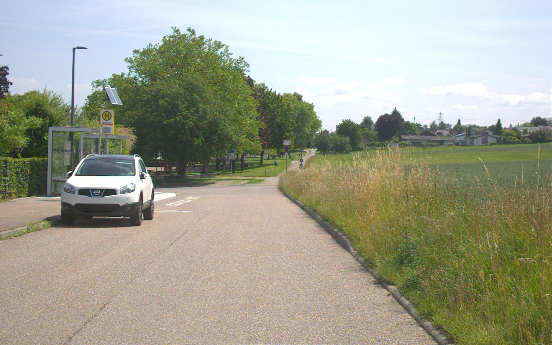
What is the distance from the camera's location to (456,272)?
9.11m

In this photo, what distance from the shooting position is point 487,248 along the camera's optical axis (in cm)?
929

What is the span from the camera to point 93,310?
963cm

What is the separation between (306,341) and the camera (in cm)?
810

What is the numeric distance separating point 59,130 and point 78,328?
28.0 metres

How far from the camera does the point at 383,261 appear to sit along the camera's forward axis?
1253cm

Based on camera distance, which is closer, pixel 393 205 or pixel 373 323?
pixel 373 323

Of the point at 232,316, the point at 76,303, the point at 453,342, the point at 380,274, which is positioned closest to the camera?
the point at 453,342

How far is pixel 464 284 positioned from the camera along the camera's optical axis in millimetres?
8734

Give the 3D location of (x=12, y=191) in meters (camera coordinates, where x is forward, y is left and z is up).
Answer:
(31.90, 8.48, -0.71)

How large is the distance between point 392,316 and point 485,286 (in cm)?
156

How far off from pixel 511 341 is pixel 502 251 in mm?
2079

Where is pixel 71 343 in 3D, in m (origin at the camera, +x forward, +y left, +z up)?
(8.01, 1.65, -1.41)

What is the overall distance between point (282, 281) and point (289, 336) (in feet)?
12.1

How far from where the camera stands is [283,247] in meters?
16.9

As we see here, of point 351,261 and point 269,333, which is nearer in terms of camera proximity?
point 269,333

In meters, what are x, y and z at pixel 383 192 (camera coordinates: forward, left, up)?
(16.05, -1.79, -0.38)

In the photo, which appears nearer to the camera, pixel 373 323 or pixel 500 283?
pixel 500 283

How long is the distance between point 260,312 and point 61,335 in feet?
6.80

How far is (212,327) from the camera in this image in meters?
8.75

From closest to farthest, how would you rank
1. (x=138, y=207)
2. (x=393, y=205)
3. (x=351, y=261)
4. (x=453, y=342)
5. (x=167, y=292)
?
(x=453, y=342) → (x=167, y=292) → (x=351, y=261) → (x=393, y=205) → (x=138, y=207)

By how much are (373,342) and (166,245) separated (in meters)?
8.92

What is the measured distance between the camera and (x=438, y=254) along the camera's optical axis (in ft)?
33.2
